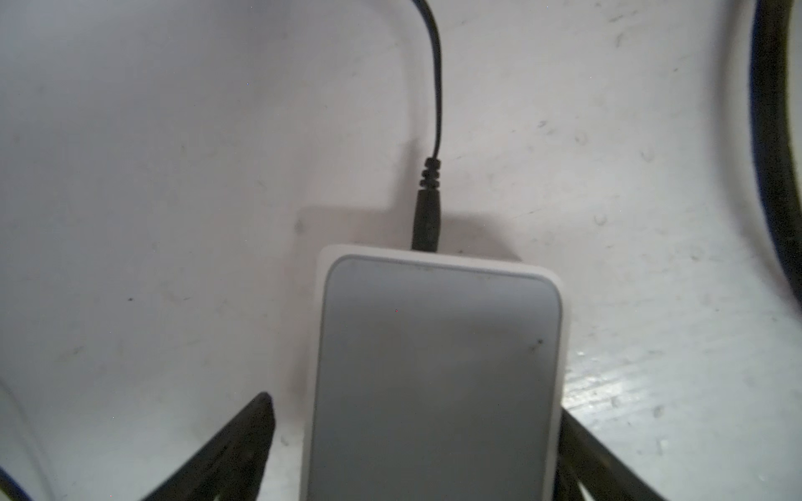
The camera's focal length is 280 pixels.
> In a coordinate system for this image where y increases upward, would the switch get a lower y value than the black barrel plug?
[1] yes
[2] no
1
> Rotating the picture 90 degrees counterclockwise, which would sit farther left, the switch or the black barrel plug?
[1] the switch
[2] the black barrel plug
2
